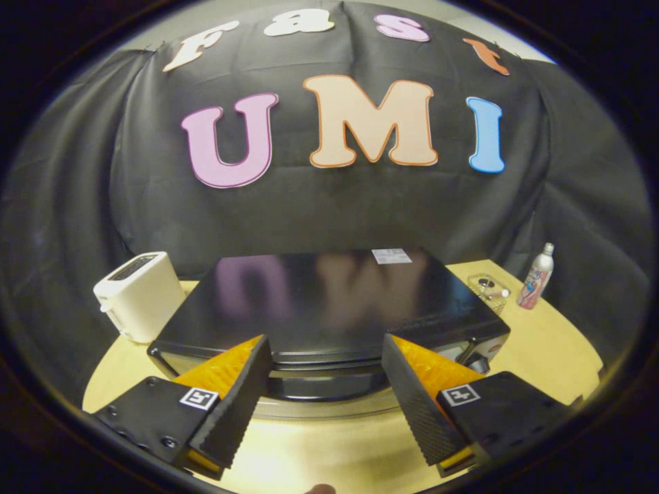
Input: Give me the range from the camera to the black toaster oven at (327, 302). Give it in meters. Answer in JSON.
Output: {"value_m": 0.212}
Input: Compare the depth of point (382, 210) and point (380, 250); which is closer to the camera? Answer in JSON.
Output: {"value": "point (380, 250)"}
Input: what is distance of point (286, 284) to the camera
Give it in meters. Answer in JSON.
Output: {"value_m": 0.247}
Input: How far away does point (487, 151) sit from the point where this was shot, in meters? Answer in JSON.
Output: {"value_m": 0.529}
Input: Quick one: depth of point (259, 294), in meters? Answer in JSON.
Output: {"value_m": 0.227}
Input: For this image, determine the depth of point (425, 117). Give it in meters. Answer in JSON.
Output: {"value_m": 0.487}
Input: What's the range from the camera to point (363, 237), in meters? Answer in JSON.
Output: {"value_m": 0.638}
